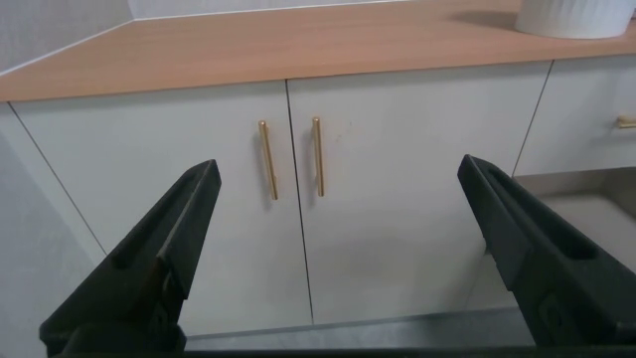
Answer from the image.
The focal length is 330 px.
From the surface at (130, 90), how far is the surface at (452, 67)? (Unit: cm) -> 43.4 centimeters
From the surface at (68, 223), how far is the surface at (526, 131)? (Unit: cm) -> 78.9 centimeters
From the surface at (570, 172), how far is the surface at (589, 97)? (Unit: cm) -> 31.4 centimeters
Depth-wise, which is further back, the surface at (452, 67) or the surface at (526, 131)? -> The surface at (526, 131)
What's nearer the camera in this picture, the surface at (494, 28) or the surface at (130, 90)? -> The surface at (130, 90)
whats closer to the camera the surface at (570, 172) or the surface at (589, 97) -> The surface at (589, 97)
